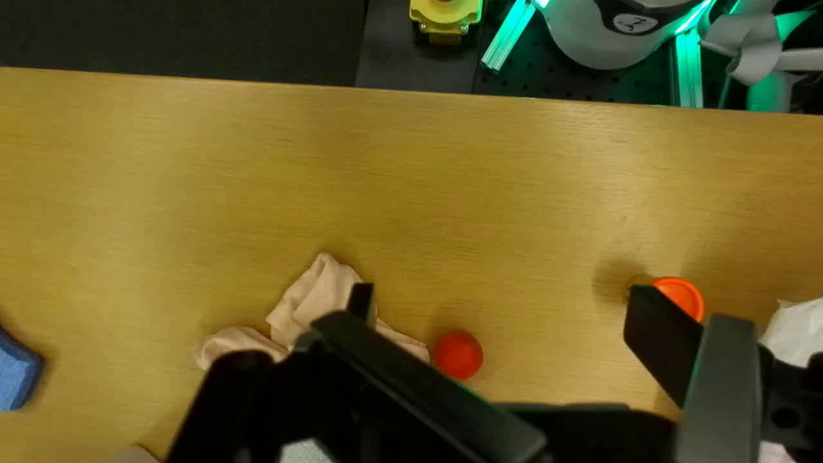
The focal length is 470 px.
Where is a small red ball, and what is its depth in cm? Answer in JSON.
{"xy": [458, 351], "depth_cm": 42.3}
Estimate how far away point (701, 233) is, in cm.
42.7
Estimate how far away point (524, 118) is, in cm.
43.5
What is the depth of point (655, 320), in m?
0.145
